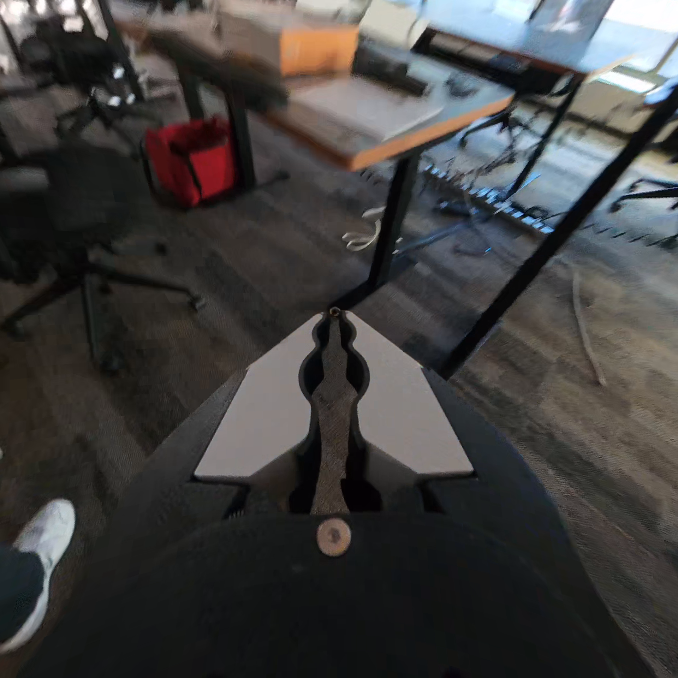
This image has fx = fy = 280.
The camera's distance to pixel column 316, row 108 comes out to 0.7 metres.
The camera's distance to the dark carpet at column 227, row 279 comes out to 1.3 metres.
The camera's distance to the red bag at column 190, row 159 comes out to 1.4 metres.
